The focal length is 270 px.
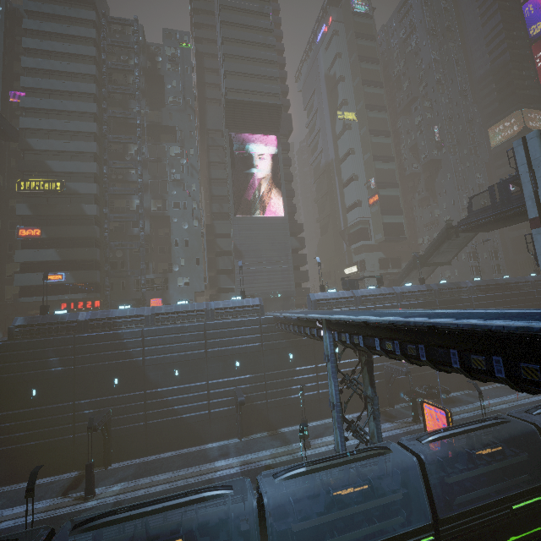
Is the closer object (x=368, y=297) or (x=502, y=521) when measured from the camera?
(x=502, y=521)

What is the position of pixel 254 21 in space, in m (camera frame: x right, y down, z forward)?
(-2.75, -41.47, 45.06)

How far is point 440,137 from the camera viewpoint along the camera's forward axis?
60750mm

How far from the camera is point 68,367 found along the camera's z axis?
2506 cm

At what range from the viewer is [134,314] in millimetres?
27531

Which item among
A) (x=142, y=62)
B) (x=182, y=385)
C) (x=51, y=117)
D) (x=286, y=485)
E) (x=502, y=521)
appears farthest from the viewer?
(x=142, y=62)

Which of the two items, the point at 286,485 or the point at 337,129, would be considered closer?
the point at 286,485

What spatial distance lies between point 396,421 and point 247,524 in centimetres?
1868

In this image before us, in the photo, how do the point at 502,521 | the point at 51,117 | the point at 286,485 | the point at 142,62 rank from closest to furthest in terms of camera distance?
1. the point at 502,521
2. the point at 286,485
3. the point at 51,117
4. the point at 142,62

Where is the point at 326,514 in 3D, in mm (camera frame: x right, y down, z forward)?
(2603, 11291, 12523)

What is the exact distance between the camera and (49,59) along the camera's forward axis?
3812 centimetres

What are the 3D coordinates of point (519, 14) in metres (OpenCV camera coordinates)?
(68.56, -70.43, 74.50)

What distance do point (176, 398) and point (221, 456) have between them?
6.82m

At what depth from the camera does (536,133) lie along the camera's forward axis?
83.4 feet

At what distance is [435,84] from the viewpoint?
61.3 m

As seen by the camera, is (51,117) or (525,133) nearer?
(51,117)

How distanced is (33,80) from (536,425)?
63051mm

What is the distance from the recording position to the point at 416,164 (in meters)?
66.5

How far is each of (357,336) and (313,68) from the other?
85.9 meters

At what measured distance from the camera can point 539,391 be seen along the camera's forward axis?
6855 mm

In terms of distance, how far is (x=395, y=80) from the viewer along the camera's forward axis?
7181 centimetres

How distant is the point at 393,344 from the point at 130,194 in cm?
4010

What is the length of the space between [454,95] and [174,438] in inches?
3393
